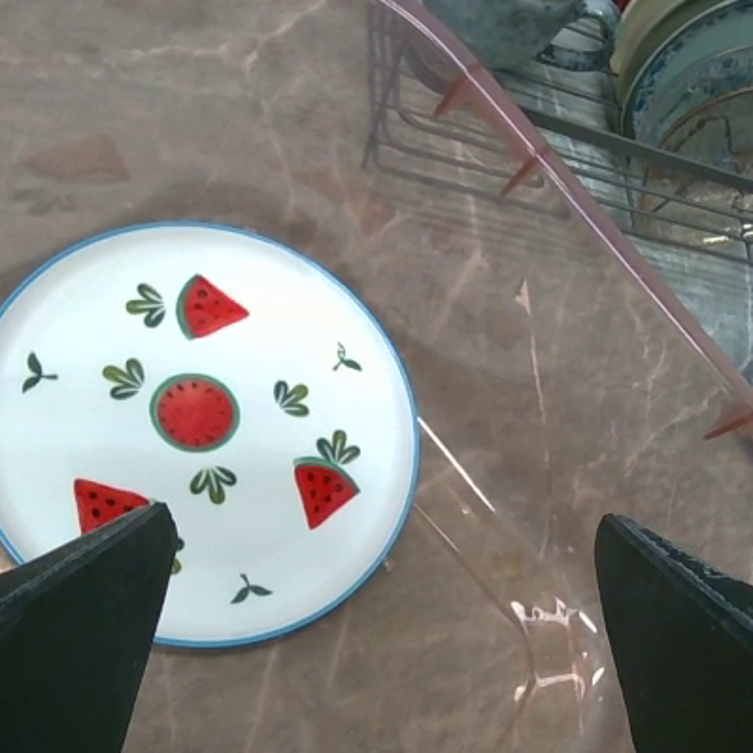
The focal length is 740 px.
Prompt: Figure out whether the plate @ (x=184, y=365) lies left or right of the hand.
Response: Pretty sure it's left.

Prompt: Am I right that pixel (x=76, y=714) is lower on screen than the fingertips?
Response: Yes.

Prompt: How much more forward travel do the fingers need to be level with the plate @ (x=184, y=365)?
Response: 17 cm ahead.

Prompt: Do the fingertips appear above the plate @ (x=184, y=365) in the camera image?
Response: No.

